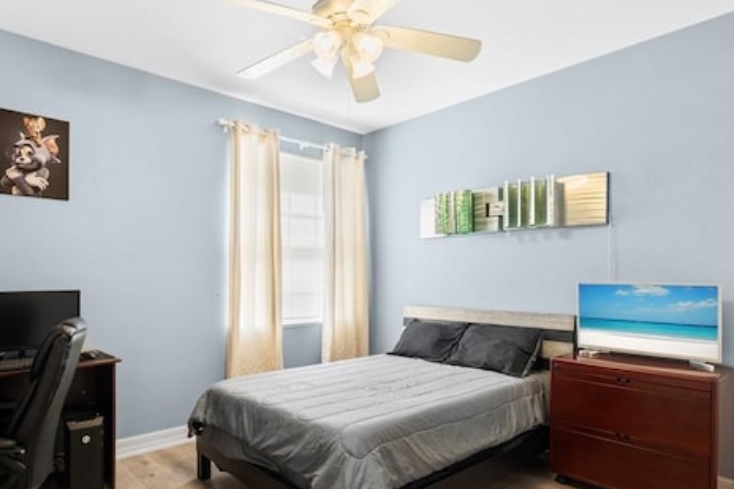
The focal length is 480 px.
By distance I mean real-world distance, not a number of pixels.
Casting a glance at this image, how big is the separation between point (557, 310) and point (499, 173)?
120cm

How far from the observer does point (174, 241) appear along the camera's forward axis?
3.57 m

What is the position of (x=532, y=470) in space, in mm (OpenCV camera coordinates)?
(1110, 1534, 3179)

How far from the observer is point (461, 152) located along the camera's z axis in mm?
4283

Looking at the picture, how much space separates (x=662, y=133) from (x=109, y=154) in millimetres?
3655

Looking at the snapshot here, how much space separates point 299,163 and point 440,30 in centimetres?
193

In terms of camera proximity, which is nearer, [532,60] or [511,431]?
[511,431]

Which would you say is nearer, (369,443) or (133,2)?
(369,443)

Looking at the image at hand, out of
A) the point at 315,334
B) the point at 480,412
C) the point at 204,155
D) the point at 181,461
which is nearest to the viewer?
the point at 480,412

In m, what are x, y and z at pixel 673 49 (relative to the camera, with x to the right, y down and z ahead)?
(1.88, -1.19, 3.17)

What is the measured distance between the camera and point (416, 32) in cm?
233

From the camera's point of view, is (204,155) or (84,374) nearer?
(84,374)

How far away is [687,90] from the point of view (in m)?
3.10

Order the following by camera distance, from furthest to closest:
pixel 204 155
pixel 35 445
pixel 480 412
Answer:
1. pixel 204 155
2. pixel 480 412
3. pixel 35 445

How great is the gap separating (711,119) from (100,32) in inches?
147

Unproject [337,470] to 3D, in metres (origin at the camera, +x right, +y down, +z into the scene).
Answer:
(-0.12, 0.95, 1.93)

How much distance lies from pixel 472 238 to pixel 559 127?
3.50ft

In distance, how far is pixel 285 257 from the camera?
4373mm

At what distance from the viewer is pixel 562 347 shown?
11.3 feet

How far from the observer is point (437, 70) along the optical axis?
3611mm

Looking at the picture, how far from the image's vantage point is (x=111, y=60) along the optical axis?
3330 mm

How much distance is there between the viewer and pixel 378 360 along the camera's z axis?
371 centimetres

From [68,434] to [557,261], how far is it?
11.2 ft
